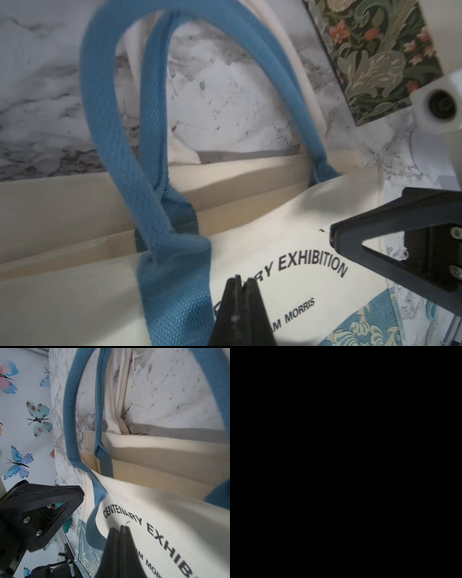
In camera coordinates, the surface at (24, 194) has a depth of 11.3 cm.
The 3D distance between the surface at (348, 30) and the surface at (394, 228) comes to 25.5 cm.
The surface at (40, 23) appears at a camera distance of 13.1 cm.
